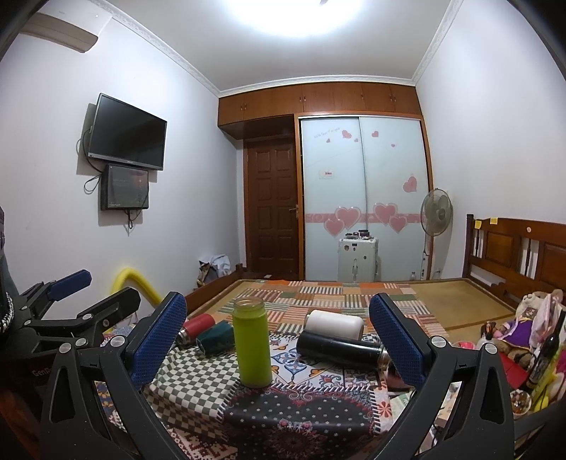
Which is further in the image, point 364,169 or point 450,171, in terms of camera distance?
point 364,169

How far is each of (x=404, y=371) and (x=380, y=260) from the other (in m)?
2.414

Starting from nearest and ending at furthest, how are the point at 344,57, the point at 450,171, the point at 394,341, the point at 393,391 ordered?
the point at 394,341 < the point at 393,391 < the point at 450,171 < the point at 344,57

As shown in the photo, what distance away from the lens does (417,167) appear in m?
2.002

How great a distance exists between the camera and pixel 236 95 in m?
2.426

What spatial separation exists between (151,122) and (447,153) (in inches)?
102.97

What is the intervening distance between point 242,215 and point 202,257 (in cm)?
112.8

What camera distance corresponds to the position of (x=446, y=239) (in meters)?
1.696

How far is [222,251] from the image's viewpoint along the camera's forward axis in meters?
2.759

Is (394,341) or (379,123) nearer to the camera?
(394,341)

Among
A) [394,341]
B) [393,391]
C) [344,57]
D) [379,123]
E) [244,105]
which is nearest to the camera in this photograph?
[394,341]

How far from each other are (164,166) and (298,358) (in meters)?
1.810

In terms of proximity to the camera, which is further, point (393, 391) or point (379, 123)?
point (379, 123)

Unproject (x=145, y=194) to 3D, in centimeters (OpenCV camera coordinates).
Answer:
(-95.9, -29.2, 137.7)

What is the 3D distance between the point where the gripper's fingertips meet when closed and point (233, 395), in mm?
333

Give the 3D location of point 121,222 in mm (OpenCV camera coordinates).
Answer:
(-1074, -88, 1237)

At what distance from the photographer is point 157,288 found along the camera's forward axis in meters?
1.572

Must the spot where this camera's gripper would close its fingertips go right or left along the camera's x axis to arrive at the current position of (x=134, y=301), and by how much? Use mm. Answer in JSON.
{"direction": "left", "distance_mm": 104}

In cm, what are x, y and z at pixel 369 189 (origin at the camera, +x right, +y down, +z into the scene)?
(100.8, -48.6, 219.2)

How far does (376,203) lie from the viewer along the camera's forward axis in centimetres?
218.5

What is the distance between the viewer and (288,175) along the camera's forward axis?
3.020 m

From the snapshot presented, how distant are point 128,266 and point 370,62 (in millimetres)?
2986

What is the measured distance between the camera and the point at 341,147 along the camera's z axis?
223.5 centimetres

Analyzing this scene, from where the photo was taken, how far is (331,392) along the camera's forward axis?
321mm

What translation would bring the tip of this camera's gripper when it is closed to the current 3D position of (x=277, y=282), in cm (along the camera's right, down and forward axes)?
(0.7, 32.8, 152.0)

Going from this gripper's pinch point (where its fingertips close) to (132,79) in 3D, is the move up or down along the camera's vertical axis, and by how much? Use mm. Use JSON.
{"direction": "up", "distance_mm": 1233}

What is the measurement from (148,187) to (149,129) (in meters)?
0.461
